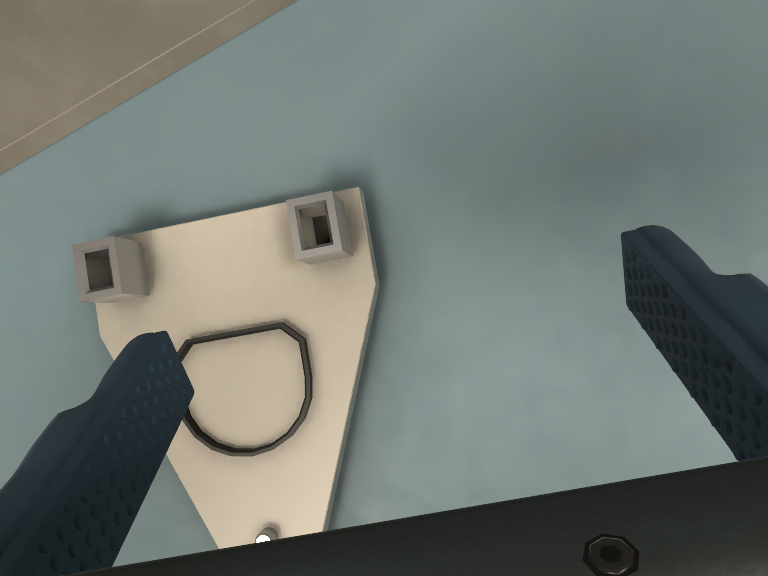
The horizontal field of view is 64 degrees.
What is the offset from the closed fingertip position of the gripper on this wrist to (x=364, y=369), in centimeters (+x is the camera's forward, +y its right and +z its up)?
(17.2, -1.2, -3.6)

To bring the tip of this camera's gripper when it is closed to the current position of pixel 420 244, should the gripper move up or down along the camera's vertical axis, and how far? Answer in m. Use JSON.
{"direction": "up", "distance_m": 0.030}

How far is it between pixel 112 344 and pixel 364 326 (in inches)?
5.31

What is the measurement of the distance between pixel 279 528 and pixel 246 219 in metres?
0.16

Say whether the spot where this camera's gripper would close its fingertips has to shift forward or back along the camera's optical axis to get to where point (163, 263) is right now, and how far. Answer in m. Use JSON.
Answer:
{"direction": "forward", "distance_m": 0.172}

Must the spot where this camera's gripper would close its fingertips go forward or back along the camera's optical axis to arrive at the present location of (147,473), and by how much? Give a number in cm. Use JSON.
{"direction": "back", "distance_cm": 2.1}

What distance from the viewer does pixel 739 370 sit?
0.307 ft

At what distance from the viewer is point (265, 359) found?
314 mm

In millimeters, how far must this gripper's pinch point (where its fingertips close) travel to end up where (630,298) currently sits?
56

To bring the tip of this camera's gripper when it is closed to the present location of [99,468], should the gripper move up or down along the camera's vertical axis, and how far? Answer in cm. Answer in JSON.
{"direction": "down", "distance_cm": 2.7}

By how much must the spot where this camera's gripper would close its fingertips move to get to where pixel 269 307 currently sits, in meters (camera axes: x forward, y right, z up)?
(0.163, -0.060, -0.003)

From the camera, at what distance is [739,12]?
30.7 centimetres

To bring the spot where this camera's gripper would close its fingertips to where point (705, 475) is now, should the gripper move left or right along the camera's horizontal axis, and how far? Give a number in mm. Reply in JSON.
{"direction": "right", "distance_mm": 29}

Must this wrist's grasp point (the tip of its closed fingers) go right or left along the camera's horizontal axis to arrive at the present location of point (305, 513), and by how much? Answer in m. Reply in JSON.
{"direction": "left", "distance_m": 0.041}

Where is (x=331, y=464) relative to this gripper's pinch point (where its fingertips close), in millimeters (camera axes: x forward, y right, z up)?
(154, -28, -80)

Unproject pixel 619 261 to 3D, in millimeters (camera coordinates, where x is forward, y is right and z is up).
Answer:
(309, 118, 13)

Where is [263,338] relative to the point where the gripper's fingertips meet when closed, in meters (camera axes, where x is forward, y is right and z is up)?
(0.162, -0.063, -0.018)

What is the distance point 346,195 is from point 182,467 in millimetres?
162

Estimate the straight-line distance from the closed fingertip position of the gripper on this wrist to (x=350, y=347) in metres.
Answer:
0.16

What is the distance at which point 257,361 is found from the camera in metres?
0.32
